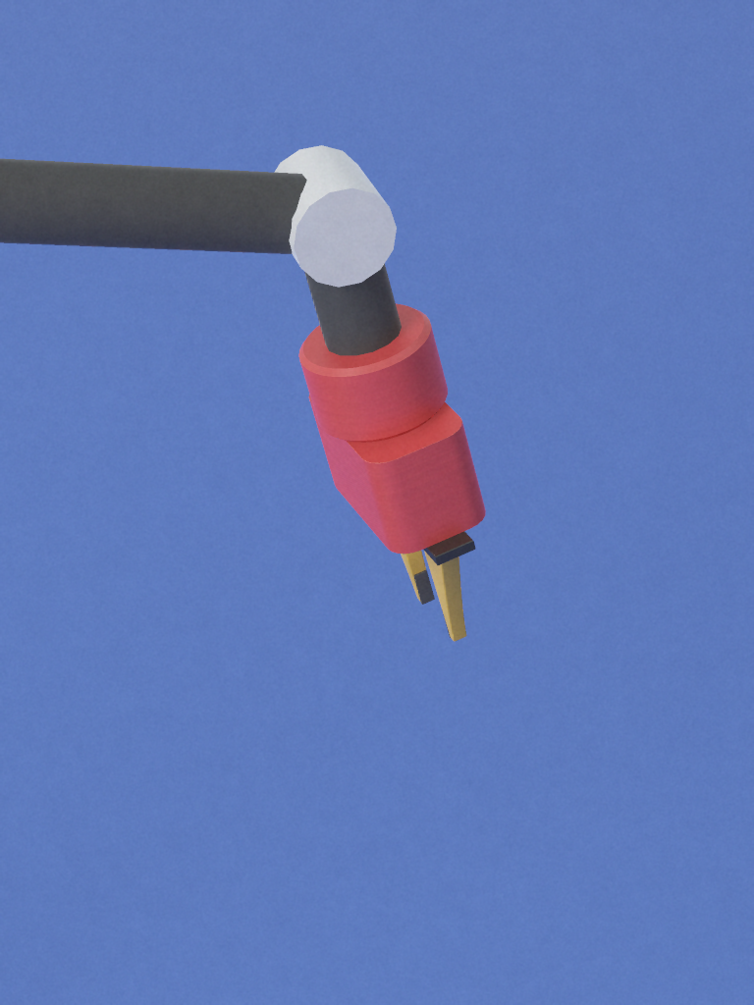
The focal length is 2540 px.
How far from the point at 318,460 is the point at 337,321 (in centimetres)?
96.3

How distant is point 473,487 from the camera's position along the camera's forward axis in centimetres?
131.0

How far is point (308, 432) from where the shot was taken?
2.285 meters

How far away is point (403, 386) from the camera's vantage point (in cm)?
128.5

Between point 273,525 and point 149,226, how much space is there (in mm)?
946

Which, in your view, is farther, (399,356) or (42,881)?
(42,881)

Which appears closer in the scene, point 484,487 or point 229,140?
point 484,487

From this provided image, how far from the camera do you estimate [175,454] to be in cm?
226.6

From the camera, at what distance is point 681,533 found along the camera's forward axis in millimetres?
2097

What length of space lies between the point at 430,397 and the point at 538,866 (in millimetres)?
547

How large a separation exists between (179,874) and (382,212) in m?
0.673

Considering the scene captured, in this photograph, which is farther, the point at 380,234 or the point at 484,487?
the point at 484,487

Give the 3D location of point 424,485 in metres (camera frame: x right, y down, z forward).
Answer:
(0.024, -0.009, 1.295)

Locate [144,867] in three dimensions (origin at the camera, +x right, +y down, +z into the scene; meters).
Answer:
(-0.162, 0.255, 1.775)

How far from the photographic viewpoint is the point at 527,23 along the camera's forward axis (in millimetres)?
3115

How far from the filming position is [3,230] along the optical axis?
1199 mm

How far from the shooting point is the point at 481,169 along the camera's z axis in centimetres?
275.1

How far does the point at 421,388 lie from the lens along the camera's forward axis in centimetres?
129.2

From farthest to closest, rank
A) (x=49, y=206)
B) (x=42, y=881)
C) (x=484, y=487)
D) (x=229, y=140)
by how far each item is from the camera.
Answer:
1. (x=229, y=140)
2. (x=484, y=487)
3. (x=42, y=881)
4. (x=49, y=206)

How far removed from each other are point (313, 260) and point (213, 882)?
642 mm

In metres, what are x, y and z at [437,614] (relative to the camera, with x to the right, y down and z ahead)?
(0.048, 0.089, 2.019)

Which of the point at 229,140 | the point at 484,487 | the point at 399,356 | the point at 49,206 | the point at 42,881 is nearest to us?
the point at 49,206

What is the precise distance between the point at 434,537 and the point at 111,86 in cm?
182.7
